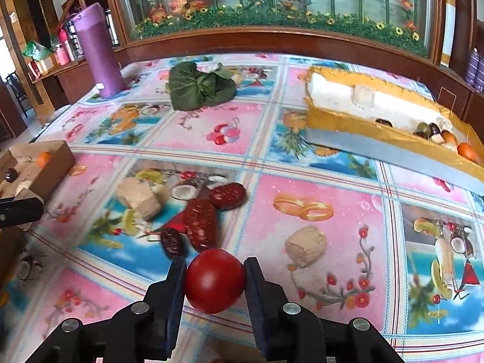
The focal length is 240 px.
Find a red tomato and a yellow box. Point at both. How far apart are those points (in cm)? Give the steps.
Red tomato: at (215, 280), depth ≈ 9.9 cm
Yellow box: at (349, 126), depth ≈ 19.7 cm
Offset in the image plane ≈ 17.5 cm
Depth offset = 19.7 - 9.9 = 9.8 cm
Distance = sqrt(offset in the image plane^2 + depth offset^2) = sqrt(17.5^2 + 9.8^2) = 20.1 cm
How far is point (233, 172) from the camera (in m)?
0.228
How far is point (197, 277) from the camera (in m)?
0.101
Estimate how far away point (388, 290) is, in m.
0.130
